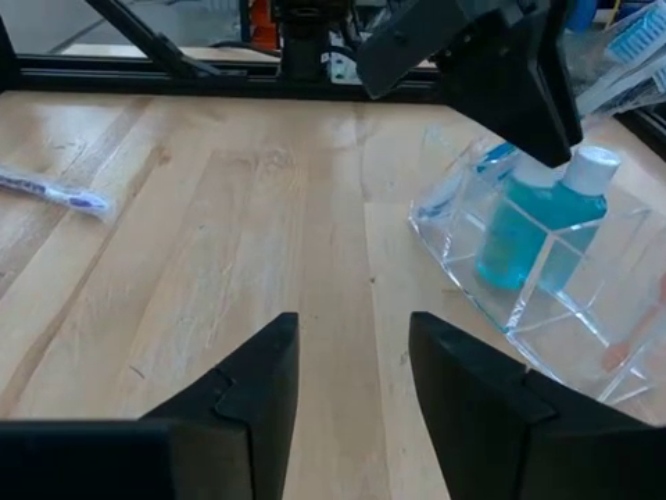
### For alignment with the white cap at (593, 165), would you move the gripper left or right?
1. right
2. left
1

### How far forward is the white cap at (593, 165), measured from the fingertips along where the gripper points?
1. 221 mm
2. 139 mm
2

